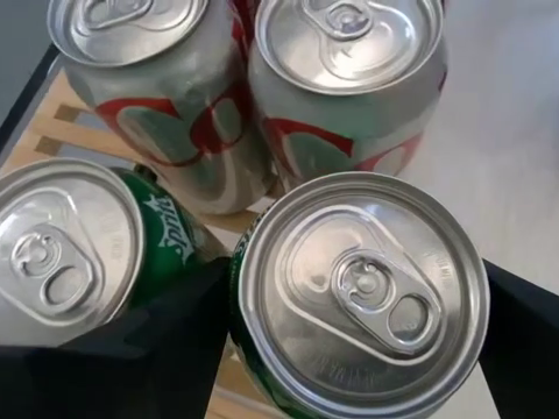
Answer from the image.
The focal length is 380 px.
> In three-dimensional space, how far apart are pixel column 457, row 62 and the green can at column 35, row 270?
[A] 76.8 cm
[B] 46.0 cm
B
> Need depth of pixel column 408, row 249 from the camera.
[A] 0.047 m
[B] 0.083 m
B
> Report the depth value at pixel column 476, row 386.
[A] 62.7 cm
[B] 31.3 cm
B
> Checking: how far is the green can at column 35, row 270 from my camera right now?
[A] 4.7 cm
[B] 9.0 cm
B
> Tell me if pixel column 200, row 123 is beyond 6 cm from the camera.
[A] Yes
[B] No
A
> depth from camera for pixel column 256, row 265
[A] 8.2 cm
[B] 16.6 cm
A
